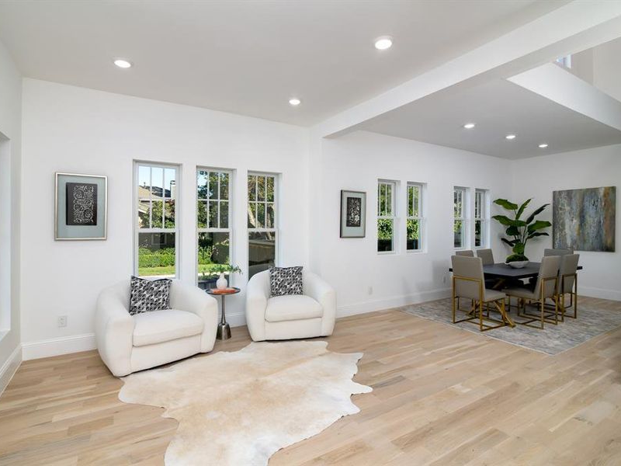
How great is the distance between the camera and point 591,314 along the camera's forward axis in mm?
5436

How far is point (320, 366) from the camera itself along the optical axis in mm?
3306

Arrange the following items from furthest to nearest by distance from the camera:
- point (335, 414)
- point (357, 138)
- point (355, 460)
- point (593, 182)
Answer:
point (593, 182)
point (357, 138)
point (335, 414)
point (355, 460)

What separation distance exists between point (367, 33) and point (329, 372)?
9.34 ft

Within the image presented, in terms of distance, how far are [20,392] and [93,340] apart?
99 centimetres

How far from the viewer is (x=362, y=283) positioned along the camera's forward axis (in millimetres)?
5529

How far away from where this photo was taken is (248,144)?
476 cm

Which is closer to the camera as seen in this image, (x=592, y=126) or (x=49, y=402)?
(x=49, y=402)

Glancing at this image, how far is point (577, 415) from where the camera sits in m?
2.53

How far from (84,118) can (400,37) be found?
10.7 ft

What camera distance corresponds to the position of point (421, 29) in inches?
106

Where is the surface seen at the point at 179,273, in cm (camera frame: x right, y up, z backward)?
(-163, -51, -434)

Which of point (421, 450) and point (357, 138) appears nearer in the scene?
point (421, 450)

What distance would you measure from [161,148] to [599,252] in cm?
771

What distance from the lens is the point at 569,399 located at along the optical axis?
9.10 feet

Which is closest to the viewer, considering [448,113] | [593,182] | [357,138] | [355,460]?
[355,460]

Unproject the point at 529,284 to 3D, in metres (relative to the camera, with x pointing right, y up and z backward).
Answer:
(3.25, -0.77, -5.34)

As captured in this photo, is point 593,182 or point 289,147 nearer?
point 289,147

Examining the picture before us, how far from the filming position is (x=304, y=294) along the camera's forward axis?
15.0 ft

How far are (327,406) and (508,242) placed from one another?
657cm

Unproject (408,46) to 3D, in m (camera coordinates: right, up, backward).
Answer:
(0.81, 1.54, -2.93)

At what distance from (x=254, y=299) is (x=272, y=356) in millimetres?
665

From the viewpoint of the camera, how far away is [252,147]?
189 inches
